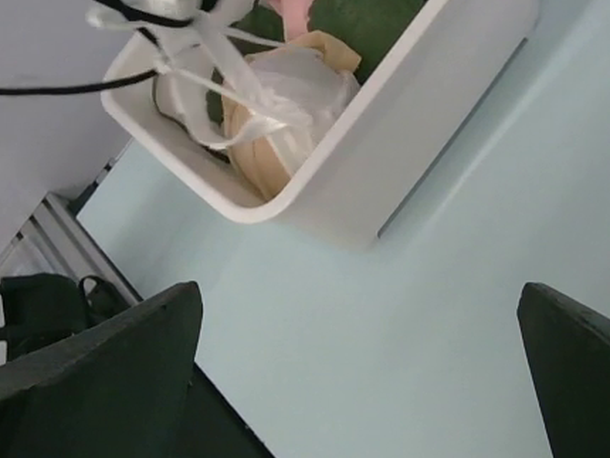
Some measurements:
How far does the camera sit from the spot at pixel <107, 455>? Reply in plain English.
=> That's 10.0 cm.
How far does the camera sit from the spot at pixel <531, 255>? Reply in plain English.
=> That's 42.9 cm.
How far does the camera sit from the spot at pixel <111, 146>? Reply in plain English.
=> That's 84.6 cm.
How far does the camera sit from the spot at pixel <423, 131>? Reply in plain English.
=> That's 44.3 cm.
How far does the camera sit from the spot at pixel <552, 355>? Reply in plain English.
=> That's 11.9 cm.
How far does the camera sit from the spot at pixel <226, 356>? Reply in plain English.
=> That's 55.9 cm.
Between the spot at pixel <107, 455> and the spot at pixel <111, 146>, what's the distance? Reply in plain English.
=> That's roughly 80.4 cm.
The spot at pixel <54, 196>: less than 100 cm from camera?
=> Yes.
